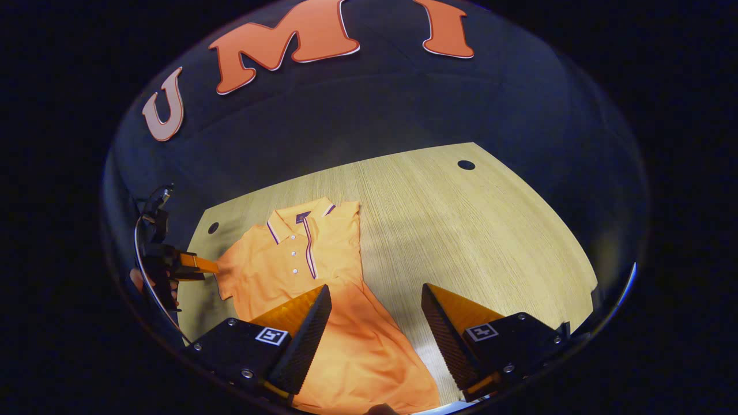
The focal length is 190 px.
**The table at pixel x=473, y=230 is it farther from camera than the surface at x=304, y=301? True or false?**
true

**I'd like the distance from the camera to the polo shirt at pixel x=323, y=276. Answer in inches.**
11.3

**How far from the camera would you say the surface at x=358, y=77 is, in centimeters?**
31.6

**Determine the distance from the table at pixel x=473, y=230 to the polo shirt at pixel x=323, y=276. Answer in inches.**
11.4

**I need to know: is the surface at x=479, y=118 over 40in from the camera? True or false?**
false

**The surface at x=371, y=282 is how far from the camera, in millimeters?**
279

